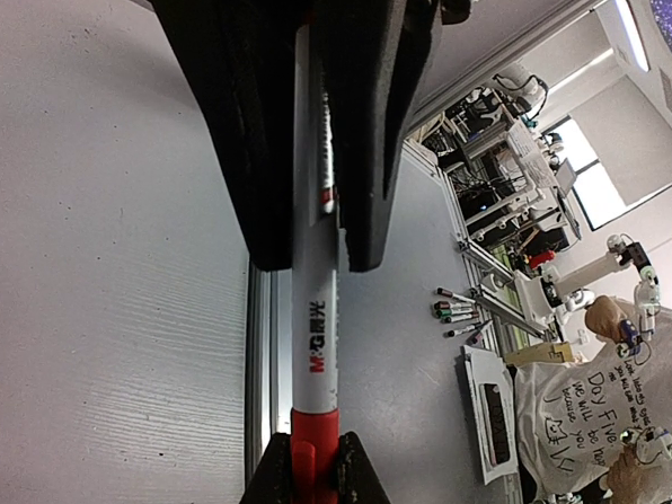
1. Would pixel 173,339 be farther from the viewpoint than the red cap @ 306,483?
Yes
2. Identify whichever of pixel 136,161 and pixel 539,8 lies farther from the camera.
Pixel 539,8
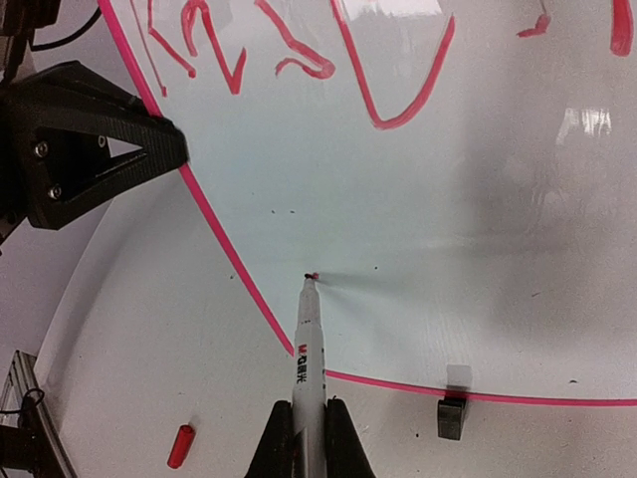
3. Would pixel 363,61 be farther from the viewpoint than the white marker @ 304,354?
No
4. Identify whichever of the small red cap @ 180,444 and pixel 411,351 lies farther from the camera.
The small red cap @ 180,444
